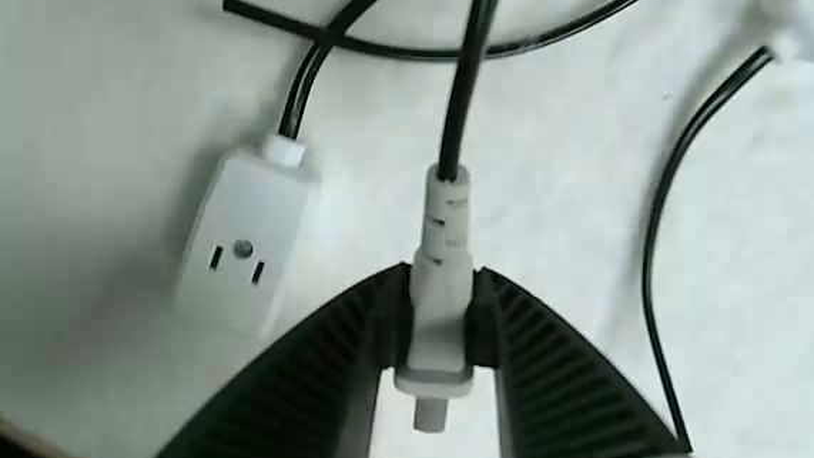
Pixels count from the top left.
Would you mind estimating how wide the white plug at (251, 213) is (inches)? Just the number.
1.0
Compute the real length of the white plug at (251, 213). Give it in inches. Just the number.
2.1
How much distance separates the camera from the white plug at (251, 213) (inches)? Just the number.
6.9
